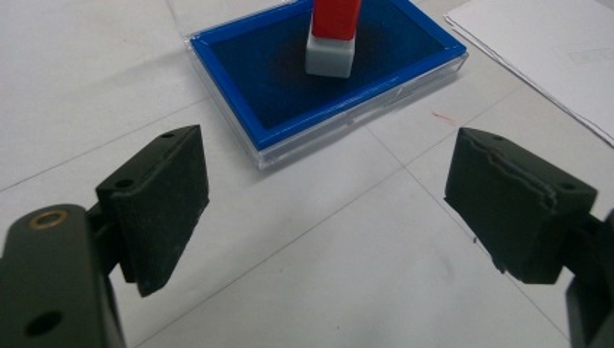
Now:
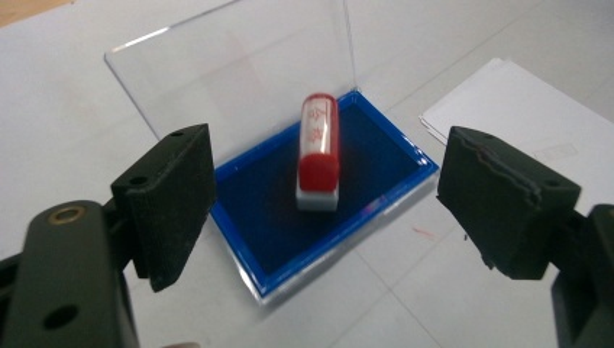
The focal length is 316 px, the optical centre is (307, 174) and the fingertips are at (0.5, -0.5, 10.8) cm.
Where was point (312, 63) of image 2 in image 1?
out of view
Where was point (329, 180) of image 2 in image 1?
[346, 27]
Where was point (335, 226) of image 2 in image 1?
[347, 91]
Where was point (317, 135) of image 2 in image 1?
out of view
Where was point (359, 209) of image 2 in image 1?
[376, 79]
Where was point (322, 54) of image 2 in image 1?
out of view
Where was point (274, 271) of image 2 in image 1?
[274, 126]
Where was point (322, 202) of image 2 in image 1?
[335, 56]
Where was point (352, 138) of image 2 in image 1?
[371, 18]
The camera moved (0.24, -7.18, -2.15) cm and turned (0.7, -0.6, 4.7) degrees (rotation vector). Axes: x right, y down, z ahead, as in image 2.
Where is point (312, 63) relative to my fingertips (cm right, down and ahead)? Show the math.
Match in image 1: out of view, so can't triangulate
Depth by eye ~ 22.0 cm
Right of the camera = (x - centre x) * depth / focal length = (312 - 307) * 22.0 / 316 = 0.3 cm
Down from the camera = (y - centre y) * depth / focal length = (63 - 174) * 22.0 / 316 = -7.7 cm
From the fingertips = (right, down, depth) - fingertips = (0.3, -7.7, 22.0) - (0.5, -0.5, 10.8) = (-0.2, -7.2, 11.2) cm
Between the fingers? no
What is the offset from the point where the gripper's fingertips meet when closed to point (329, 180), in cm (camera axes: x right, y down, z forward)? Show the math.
Match in image 1: (346, 27)
Lens distortion: small
With the camera's turn undone = (346, 27) rotated by (-0.7, 0.6, -4.7) degrees = (337, 29)
Parallax in y = 29 - 180 = -151 px
Pixels from centre = 29 - 174 = -145 px
Depth = (focal length * move down - pixels from centre * move ahead) / parallax = (316 * (-7.18) - (-145) * (-2.15)) / (-151) = (-2268.88 - 311.75) / (-151) = -2580.63 / (-151) = 17.1 cm
Right of the camera = (x - centre x) * depth / focal length = (329 - 307) * 17.1 / 316 = 1.2 cm
Down from the camera = (y - centre y) * depth / focal length = (180 - 174) * 17.1 / 316 = 0.3 cm
From the fingertips = (right, down, depth) - fingertips = (1.2, 0.3, 17.1) - (0.5, -0.5, 10.8) = (0.7, 0.8, 6.3) cm
Between the fingers? no
